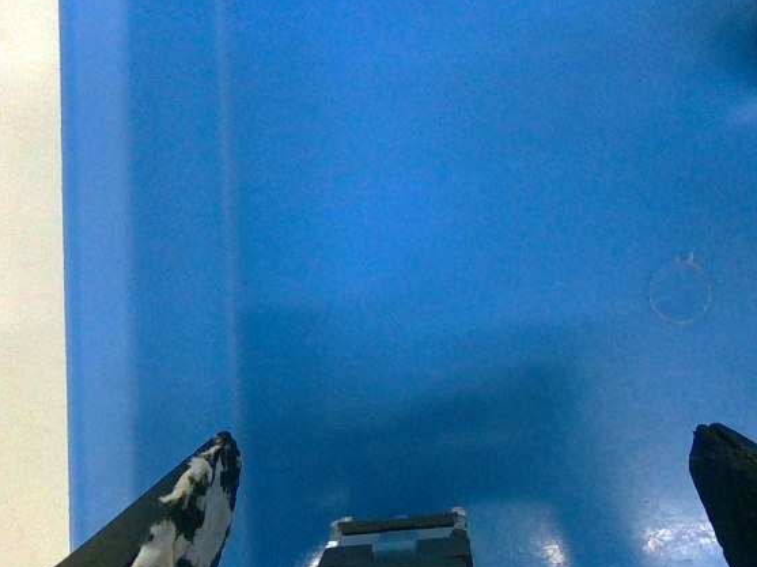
Prompt: Distance from the jaw tips to the blue plastic box along the approach axis, in inches? Round it.
Response: 2 inches

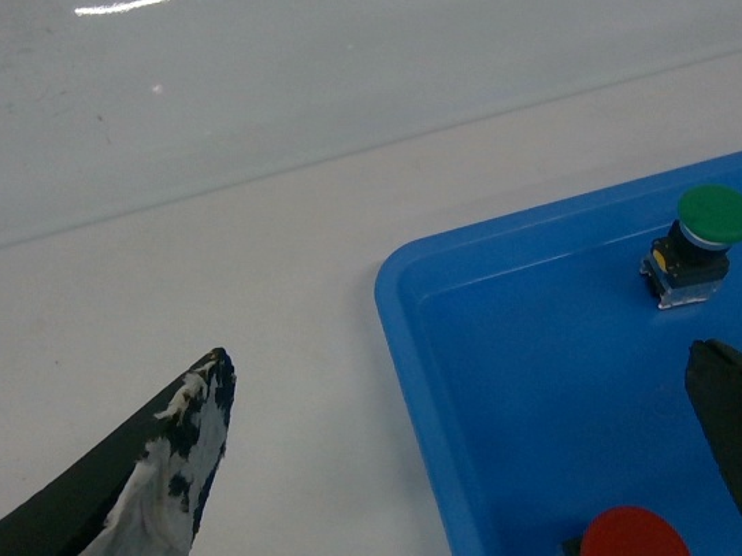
Prompt: Distance from the jaw tips to the red button at (627, 529) along the approach axis, in inches? Round it.
Response: 2 inches

